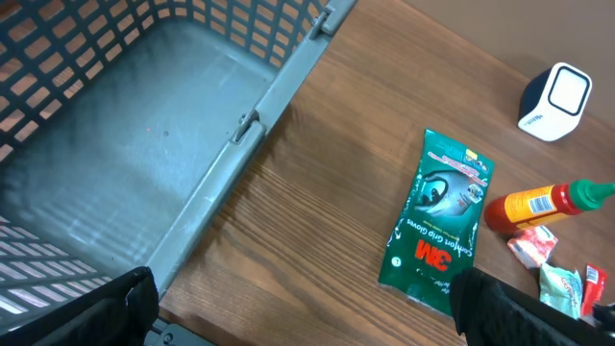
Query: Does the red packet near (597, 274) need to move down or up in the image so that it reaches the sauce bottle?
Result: up
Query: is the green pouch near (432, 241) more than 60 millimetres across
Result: yep
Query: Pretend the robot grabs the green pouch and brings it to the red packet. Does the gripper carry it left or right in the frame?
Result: right
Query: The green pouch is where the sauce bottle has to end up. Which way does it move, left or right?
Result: left
